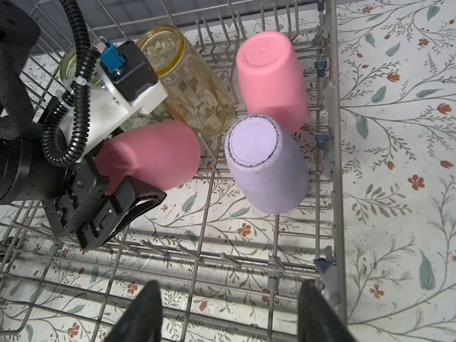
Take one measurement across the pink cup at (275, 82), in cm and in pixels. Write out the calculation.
Actual size ≈ 6.7 cm
Opposite edges: (241, 90), (303, 77)
Apparent size = √((303 − 241)² + (90 − 77)²) = 63 px
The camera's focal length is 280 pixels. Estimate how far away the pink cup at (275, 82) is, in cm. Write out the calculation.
Depth = focal length × actual size ÷ apparent size = 280 × 6.7 ÷ 63 = 29.8 cm
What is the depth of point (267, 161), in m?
0.22
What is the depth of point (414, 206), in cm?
30.7
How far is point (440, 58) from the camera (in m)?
0.39
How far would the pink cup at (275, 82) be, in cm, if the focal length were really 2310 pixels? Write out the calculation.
Depth = focal length × actual size ÷ apparent size = 2310 × 6.7 ÷ 63 = 245.7 cm
